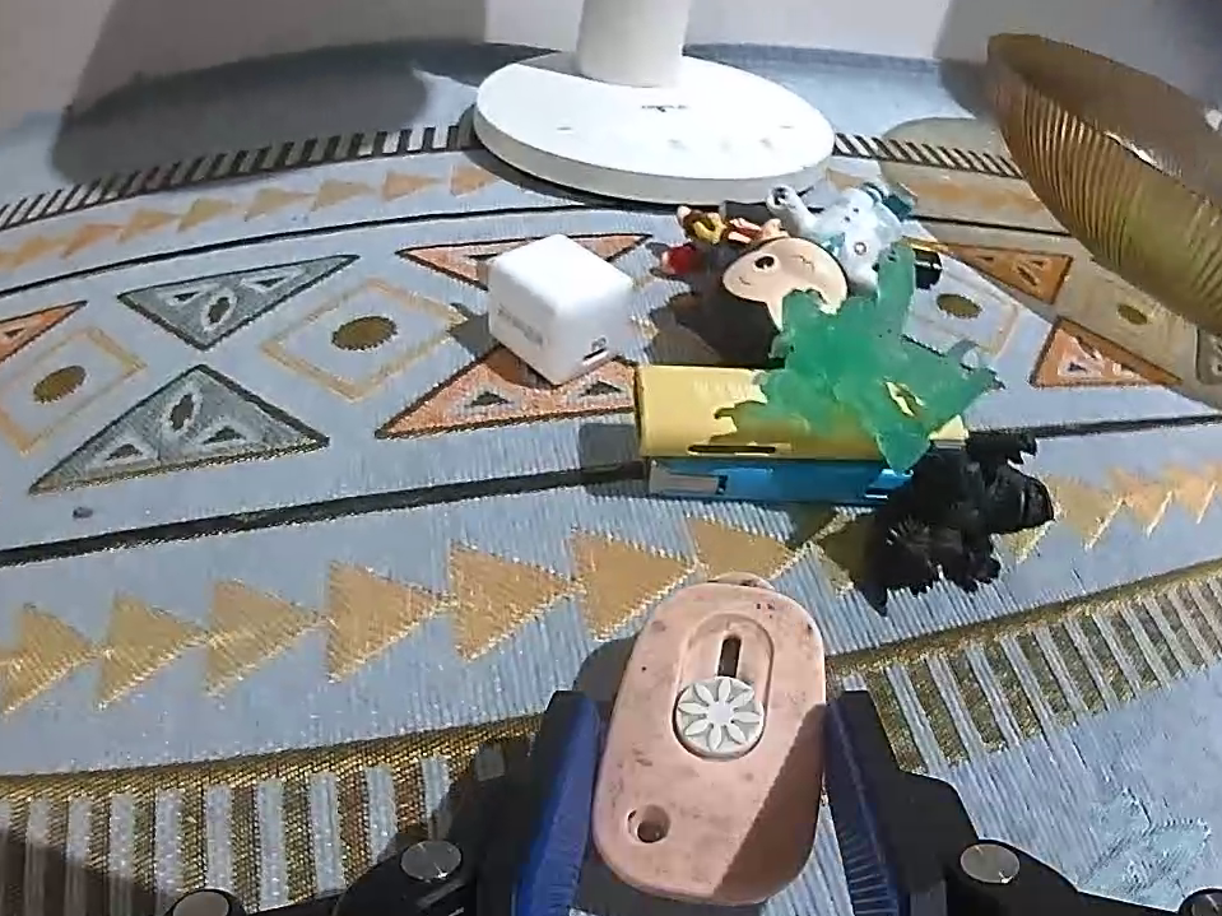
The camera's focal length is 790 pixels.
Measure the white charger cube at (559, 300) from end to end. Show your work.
True span: about 3.3 cm
Opposite edges: (516, 354), (596, 255)
Apparent span = sqrt((596 - 516)^2 + (354 - 255)^2) = 127 px
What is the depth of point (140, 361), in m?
0.18
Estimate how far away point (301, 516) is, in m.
0.16
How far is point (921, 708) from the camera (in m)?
0.15
